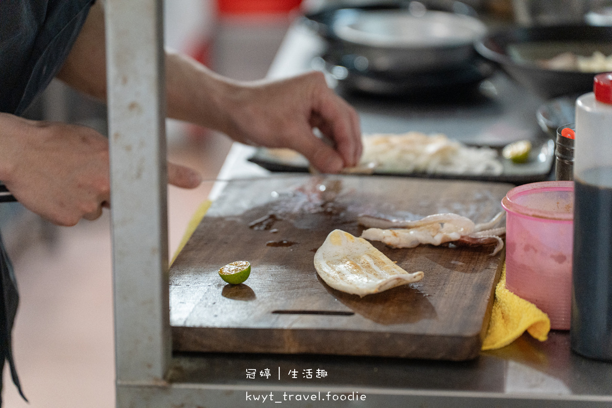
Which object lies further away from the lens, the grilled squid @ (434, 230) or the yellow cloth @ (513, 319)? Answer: The grilled squid.
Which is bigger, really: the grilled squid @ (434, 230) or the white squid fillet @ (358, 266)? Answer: The grilled squid.
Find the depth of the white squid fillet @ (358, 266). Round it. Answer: Approximately 104 cm.
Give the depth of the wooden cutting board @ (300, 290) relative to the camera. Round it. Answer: Approximately 101 cm.
